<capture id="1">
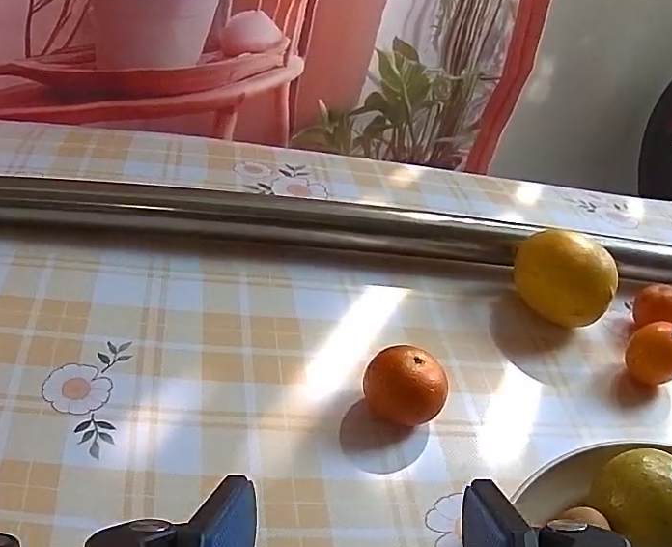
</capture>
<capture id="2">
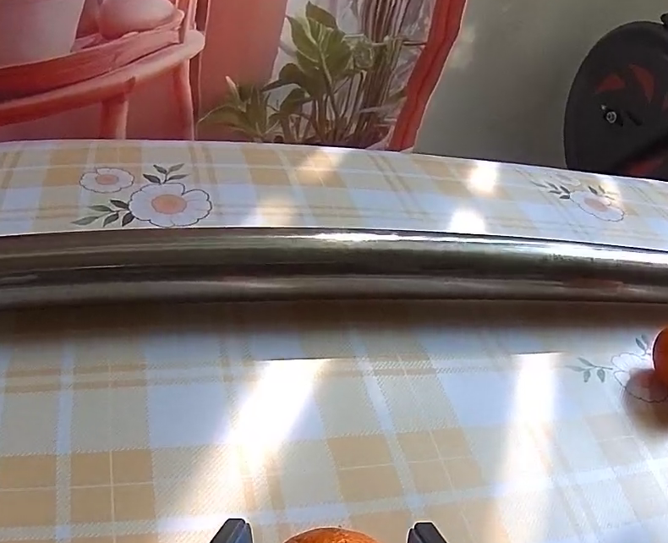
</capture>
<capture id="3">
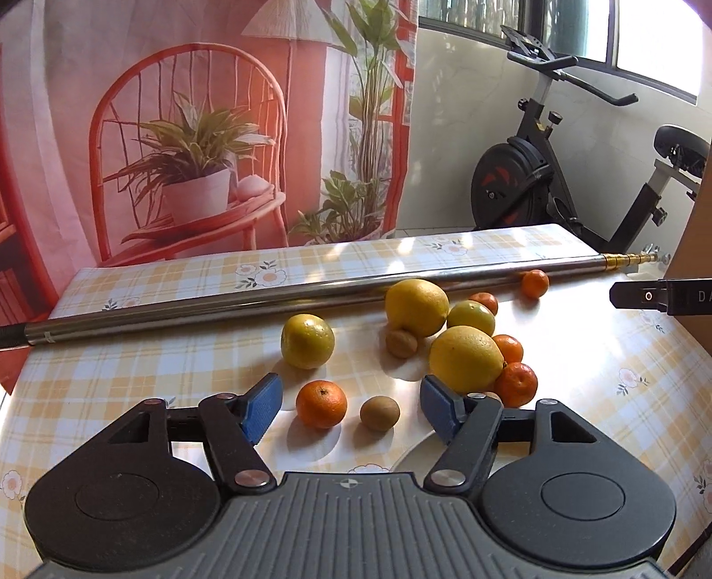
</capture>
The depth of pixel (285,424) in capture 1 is 30.9 cm.
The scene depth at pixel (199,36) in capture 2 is 61.9 cm.
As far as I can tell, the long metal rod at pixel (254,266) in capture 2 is 22.9 cm from the camera.
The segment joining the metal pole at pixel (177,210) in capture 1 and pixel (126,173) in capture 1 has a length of 9.1 cm.
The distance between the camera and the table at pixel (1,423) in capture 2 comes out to 17.6 cm.
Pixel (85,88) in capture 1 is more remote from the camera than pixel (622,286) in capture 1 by 17.9 cm.
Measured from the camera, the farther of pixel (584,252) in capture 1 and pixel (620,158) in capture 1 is pixel (620,158) in capture 1.
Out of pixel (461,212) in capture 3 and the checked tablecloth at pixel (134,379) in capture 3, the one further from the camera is pixel (461,212) in capture 3.
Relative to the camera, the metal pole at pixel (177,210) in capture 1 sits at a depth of 39.5 cm.
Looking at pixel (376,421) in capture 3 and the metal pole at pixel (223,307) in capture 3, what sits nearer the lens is pixel (376,421) in capture 3.
